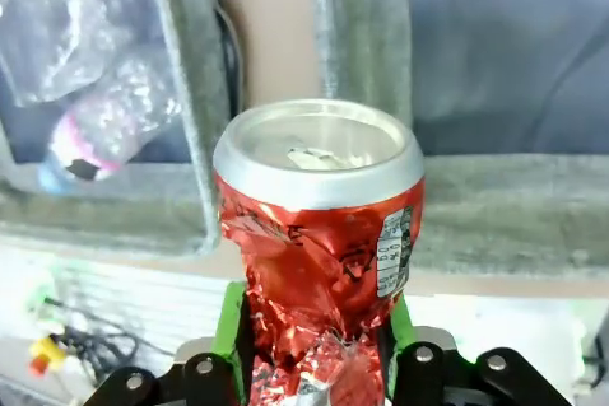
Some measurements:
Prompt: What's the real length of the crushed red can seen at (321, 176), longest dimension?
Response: 0.066 m

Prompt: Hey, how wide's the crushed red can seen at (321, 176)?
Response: 0.045 m

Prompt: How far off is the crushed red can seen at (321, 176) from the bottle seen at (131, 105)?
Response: 0.220 m

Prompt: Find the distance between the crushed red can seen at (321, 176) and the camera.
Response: 0.098 m

